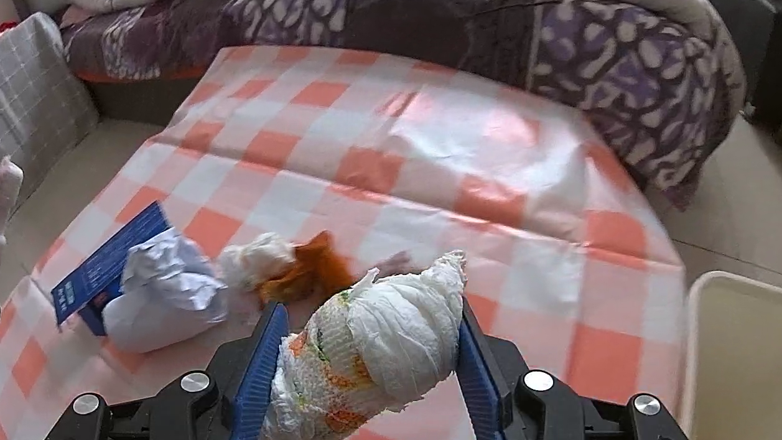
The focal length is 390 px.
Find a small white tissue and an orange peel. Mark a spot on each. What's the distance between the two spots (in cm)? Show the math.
Small white tissue: pixel (254, 259), depth ≈ 26.8 cm
Orange peel: pixel (313, 272), depth ≈ 25.8 cm
Offset in the image plane ≈ 4.6 cm
Depth offset = 26.8 − 25.8 = 1.0 cm
Total distance = √(offset in the image plane² + depth offset²) = √(4.6² + 1.0²) = 4.7 cm
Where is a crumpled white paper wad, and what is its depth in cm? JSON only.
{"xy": [381, 331], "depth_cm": 9.8}
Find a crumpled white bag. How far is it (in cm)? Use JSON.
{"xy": [164, 300], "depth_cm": 22.2}
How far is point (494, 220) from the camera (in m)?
0.301
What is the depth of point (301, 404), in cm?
9.6
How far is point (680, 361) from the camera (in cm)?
19.3
